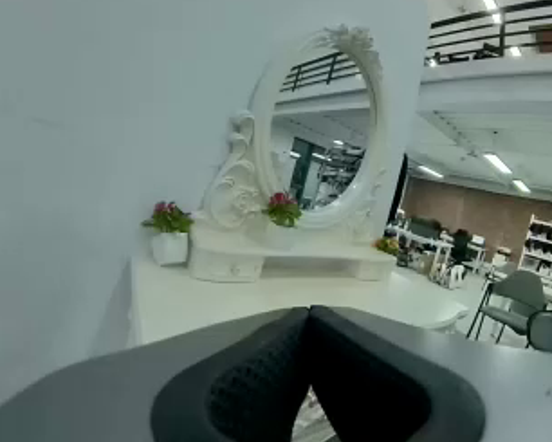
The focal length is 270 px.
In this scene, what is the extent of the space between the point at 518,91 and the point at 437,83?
1029 mm

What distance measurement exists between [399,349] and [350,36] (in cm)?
89.4

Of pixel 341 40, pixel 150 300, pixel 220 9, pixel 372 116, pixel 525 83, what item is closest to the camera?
pixel 150 300

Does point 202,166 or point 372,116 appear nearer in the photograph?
point 202,166

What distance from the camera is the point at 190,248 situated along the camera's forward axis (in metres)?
0.643

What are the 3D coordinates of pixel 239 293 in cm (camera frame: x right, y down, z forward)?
(-8.3, 16.1, 61.0)

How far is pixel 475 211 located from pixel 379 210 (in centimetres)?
568.5

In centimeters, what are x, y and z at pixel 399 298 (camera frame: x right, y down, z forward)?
(37.8, 25.3, 79.7)

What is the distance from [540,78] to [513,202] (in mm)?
4216

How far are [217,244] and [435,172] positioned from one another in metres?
5.024

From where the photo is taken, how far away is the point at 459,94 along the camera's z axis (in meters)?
2.451

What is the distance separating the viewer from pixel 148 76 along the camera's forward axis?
547 millimetres

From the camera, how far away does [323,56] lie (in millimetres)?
723

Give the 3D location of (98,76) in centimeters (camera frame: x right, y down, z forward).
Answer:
(-39.8, -29.6, 49.5)

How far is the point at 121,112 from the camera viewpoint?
546mm

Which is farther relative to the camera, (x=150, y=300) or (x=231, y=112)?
(x=231, y=112)

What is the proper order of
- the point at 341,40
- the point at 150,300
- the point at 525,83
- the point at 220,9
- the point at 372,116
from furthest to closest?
the point at 525,83 > the point at 372,116 > the point at 341,40 > the point at 220,9 > the point at 150,300

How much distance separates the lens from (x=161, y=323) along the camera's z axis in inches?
17.12

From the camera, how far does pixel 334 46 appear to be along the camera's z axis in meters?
0.710

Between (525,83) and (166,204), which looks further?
(525,83)

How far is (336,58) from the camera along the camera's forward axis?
0.770 m

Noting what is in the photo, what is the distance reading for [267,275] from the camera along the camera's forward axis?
74.8cm

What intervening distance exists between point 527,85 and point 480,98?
528 mm
